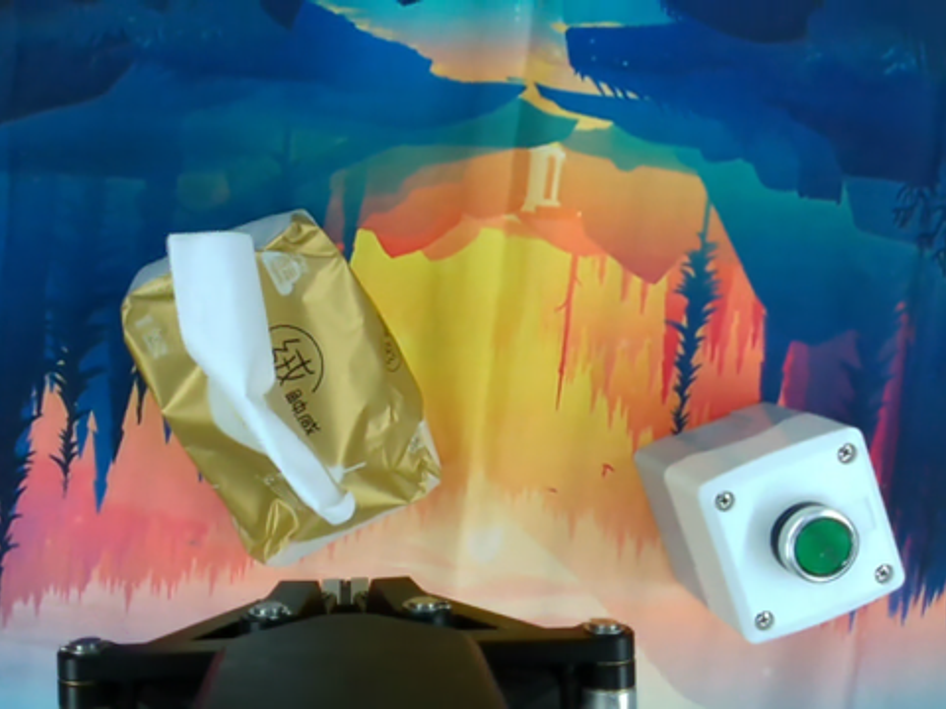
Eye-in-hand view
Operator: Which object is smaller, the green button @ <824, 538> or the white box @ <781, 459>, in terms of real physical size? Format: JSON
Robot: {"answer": "green button"}
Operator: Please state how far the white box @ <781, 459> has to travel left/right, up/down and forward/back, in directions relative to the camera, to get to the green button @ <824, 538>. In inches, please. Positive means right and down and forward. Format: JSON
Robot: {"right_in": 0.5, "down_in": 1.1, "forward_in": -0.3}
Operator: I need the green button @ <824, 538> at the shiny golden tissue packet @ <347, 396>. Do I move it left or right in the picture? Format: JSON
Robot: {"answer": "left"}
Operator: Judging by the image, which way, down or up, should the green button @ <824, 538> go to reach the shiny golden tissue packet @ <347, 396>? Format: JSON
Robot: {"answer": "up"}
